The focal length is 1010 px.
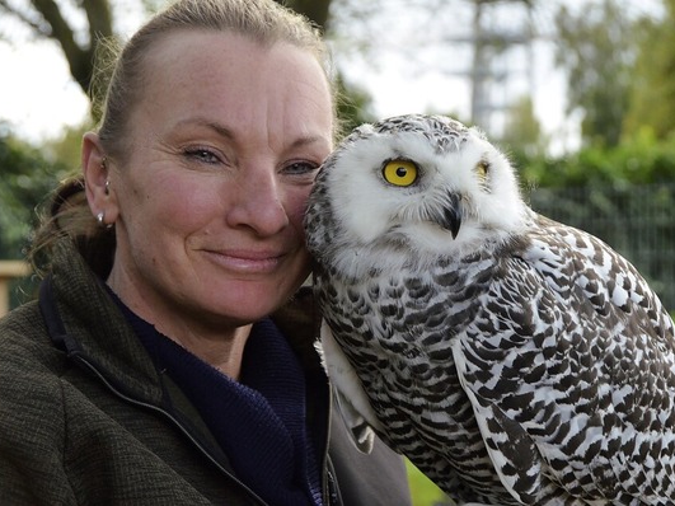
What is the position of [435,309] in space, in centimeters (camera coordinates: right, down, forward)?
(20, 12, 209)

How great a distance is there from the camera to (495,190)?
2.23 metres

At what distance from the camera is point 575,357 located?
7.15 ft

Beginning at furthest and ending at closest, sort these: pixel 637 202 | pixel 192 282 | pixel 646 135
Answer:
pixel 646 135
pixel 637 202
pixel 192 282

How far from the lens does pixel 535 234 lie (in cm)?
230

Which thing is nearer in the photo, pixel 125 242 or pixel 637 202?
pixel 125 242

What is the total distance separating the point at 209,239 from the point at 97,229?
37 cm

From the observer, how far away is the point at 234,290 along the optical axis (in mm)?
1967

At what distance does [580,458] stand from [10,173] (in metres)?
7.45

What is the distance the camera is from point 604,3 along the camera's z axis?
854cm

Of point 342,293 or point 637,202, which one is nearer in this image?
point 342,293

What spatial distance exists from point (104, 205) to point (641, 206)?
24.2 feet

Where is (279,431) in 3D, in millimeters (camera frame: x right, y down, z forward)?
(-114, 347, 1969)

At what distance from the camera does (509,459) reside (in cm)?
212

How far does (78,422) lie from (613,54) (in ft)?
85.5

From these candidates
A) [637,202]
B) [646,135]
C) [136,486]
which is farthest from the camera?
[646,135]

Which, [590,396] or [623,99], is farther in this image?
[623,99]

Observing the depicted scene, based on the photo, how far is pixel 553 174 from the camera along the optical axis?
10124 mm

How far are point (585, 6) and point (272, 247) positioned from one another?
7734 mm

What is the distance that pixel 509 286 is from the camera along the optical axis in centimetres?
213

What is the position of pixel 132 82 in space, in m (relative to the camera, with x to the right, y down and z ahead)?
(-0.41, -0.34, 2.02)

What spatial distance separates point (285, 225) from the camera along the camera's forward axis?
2.00 metres

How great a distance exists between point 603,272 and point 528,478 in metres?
0.52
